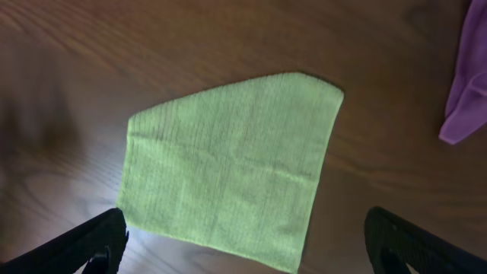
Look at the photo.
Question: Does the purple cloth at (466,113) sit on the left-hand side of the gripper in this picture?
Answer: No.

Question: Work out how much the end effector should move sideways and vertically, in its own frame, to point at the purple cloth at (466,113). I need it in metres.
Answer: right: 0.332, down: 0.050

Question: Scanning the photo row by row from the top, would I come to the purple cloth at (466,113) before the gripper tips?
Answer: Yes.

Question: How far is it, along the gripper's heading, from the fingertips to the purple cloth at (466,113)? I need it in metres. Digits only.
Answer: 0.275

